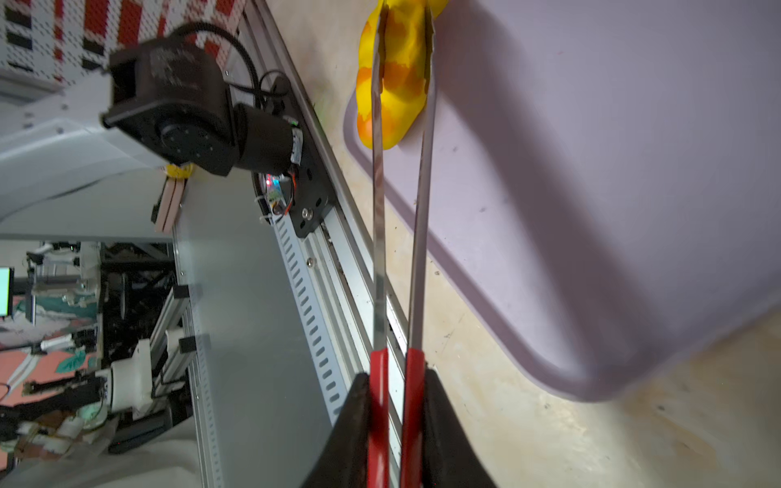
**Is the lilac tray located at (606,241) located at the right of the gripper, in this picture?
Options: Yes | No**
Yes

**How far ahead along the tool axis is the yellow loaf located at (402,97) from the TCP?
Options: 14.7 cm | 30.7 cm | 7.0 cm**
14.7 cm

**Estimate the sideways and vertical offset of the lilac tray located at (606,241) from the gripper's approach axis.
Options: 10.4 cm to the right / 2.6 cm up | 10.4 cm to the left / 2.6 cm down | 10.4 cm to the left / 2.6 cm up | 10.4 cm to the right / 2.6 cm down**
10.4 cm to the right / 2.6 cm up

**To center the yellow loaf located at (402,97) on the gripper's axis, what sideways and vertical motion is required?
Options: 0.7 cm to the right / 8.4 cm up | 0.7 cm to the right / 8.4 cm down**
0.7 cm to the right / 8.4 cm up

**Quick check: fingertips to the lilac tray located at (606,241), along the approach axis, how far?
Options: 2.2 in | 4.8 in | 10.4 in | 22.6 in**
2.2 in

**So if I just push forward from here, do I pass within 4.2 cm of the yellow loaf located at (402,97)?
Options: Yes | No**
No

